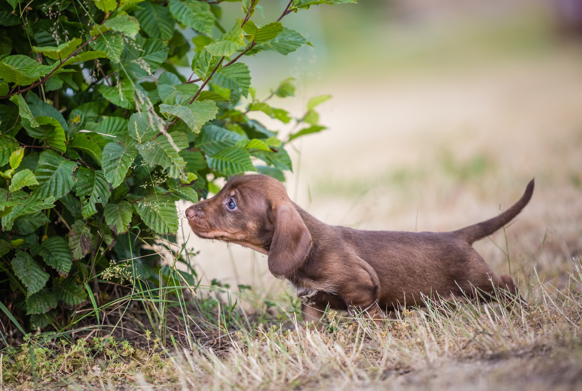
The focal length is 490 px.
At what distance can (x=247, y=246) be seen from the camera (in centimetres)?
345

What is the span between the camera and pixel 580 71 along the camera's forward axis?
1465cm

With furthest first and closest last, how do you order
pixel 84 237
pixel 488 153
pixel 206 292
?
pixel 488 153, pixel 206 292, pixel 84 237

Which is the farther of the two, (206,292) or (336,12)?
(336,12)

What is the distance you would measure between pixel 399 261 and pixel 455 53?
20.3 m

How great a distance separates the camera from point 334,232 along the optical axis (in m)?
3.43

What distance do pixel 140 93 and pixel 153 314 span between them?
1.76 m

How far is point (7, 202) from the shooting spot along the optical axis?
93.5 inches

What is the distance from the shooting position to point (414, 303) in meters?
3.54

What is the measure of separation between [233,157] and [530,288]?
7.69 ft

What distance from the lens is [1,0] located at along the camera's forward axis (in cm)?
279

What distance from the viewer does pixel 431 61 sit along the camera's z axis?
21.3m

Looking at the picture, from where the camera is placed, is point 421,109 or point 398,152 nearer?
point 398,152

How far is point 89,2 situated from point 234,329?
2.35 m

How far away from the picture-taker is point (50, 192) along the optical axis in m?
2.58

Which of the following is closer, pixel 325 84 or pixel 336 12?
pixel 325 84

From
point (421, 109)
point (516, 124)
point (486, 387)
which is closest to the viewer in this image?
point (486, 387)

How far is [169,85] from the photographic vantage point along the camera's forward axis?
2.92 meters

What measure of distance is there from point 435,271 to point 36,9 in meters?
3.13

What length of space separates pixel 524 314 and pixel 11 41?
11.3 feet

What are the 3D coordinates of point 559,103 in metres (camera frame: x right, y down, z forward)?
(6.15, -2.11, 11.12)

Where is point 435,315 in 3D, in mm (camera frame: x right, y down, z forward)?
(876, 729, 2955)

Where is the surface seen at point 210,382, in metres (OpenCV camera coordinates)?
(-0.39, 0.90, 2.33)
